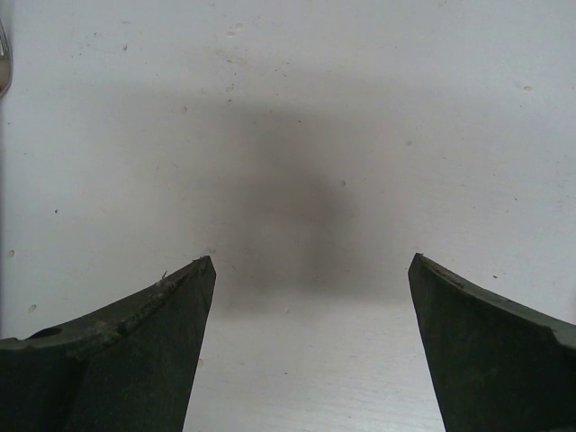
Ranking the spot at pixel (38, 380) and the spot at pixel (476, 59) by depth, the farther comes out as the spot at pixel (476, 59).
Between the spot at pixel (38, 380) and the white table located at (288, 135), the distance is 169 mm.
From the lens, the white table located at (288, 135) is about 201 mm away.
The spot at pixel (233, 148) sits 200 mm from the camera.
From the lens, the spot at pixel (194, 222) is about 195 mm away.
From the lens, the spot at pixel (437, 23) is about 210 mm away.
The z-distance from the camera to the spot at pixel (29, 184) is 197 mm.
The actual distance between the spot at pixel (194, 222) and the spot at pixel (476, 59) is close to 191 mm.
